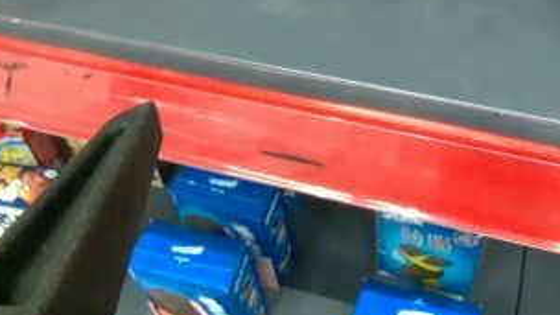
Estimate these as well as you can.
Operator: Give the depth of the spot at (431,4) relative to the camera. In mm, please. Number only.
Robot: 253
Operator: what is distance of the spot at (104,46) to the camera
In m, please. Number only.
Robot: 0.266
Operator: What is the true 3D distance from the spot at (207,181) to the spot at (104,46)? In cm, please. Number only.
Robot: 27.7
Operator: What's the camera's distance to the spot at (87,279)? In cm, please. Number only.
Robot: 9.0
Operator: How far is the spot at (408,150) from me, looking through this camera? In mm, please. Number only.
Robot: 224
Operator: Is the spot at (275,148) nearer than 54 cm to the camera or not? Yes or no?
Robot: Yes.
